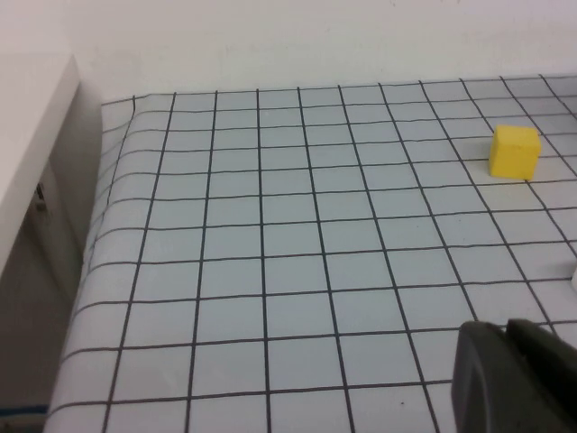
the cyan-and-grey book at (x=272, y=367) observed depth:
No cyan-and-grey book visible.
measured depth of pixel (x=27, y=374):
1.004 metres.
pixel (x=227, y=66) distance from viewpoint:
0.689 metres.
